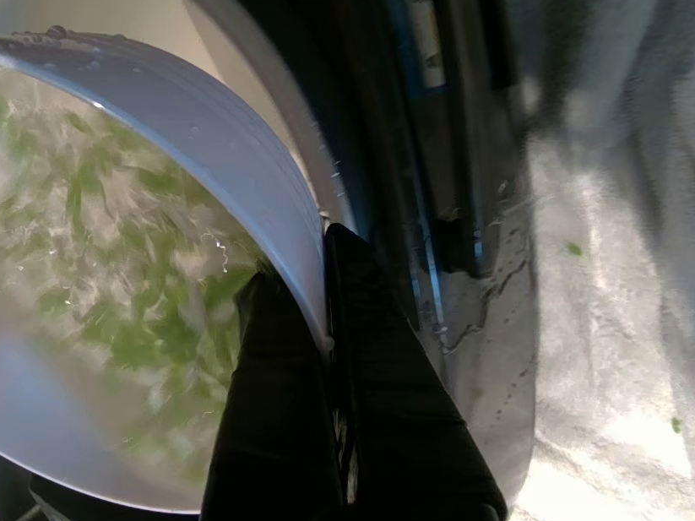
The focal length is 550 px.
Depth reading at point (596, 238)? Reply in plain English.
I'd say 253 mm.
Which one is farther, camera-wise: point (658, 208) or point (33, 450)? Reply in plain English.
Point (658, 208) is deeper.
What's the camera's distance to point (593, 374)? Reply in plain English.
It's 286 mm away.
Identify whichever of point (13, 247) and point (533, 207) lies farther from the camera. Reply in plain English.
Point (533, 207), it's more distant.
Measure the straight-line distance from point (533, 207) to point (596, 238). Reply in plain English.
roughly 30 mm
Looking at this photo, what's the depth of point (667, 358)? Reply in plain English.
About 256 mm from the camera.
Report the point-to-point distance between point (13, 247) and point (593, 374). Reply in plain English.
Approximately 266 mm.
